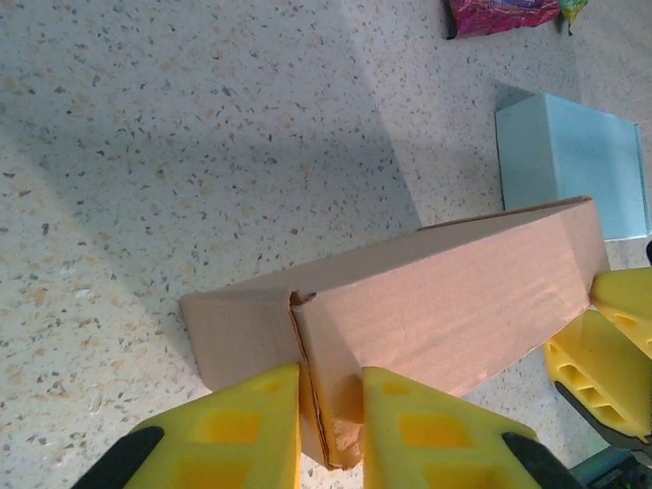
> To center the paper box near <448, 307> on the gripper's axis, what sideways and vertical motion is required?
Right: 3.3 centimetres and up: 0.6 centimetres
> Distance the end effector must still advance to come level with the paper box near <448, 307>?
2.5 centimetres
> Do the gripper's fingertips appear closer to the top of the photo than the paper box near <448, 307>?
No
